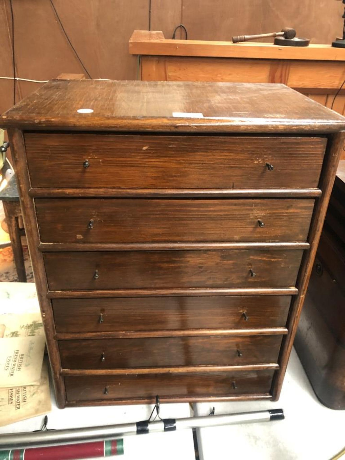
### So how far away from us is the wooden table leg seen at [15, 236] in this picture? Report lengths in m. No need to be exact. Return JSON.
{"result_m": 2.0}

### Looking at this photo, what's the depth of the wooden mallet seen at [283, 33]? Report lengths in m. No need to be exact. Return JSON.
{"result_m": 2.1}

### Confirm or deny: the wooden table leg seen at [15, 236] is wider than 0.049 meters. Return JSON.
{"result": false}

